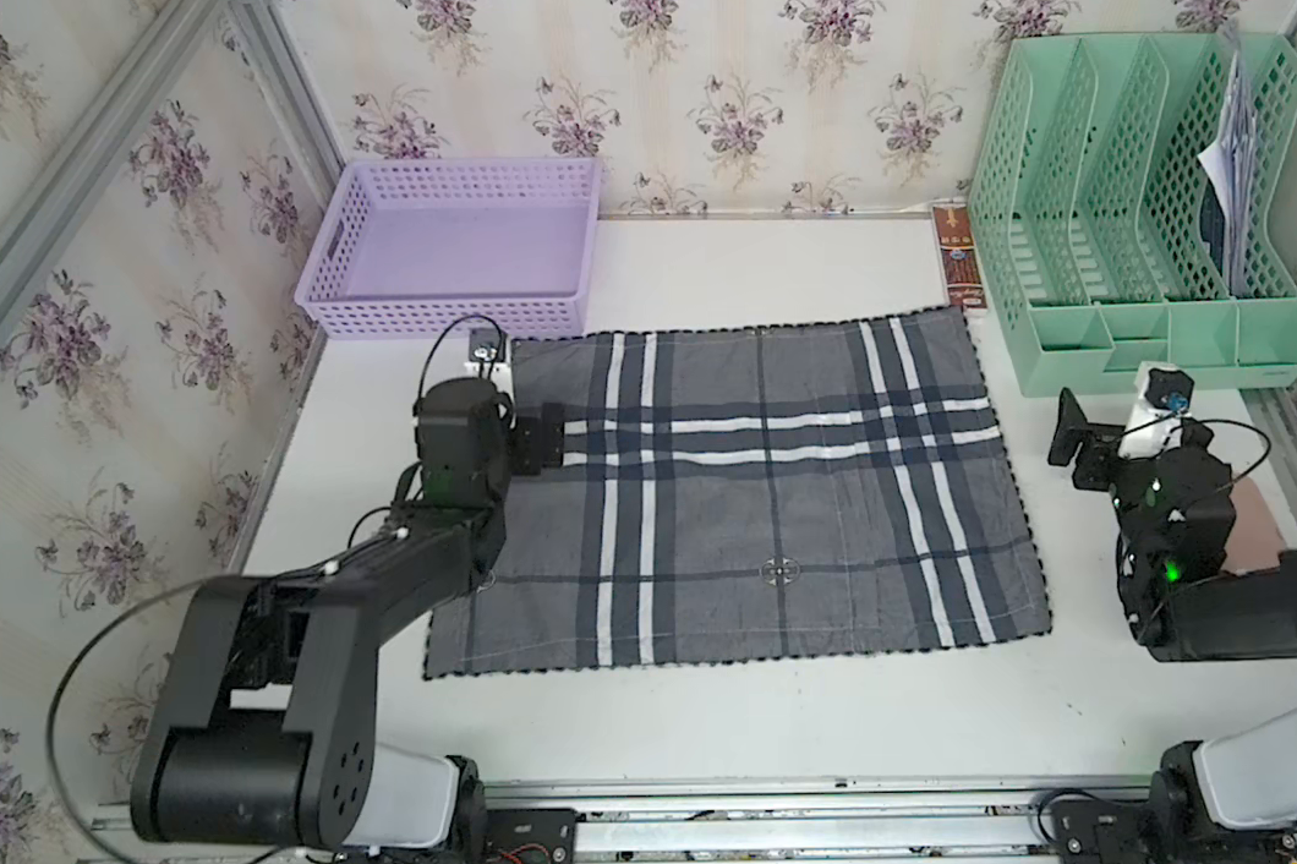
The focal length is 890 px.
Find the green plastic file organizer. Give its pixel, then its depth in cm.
(1139, 207), 109.0 cm
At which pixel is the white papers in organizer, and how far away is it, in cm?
(1225, 167), 93.6 cm
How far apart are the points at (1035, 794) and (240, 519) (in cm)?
86.8
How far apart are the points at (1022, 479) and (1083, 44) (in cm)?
51.1
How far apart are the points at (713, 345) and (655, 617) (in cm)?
33.7
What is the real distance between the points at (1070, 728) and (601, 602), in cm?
46.1
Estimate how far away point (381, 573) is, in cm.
54.3
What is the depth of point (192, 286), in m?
0.93
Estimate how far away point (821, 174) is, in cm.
123.1
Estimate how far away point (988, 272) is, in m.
1.16
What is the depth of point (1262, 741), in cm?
58.9
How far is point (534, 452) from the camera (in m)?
0.85
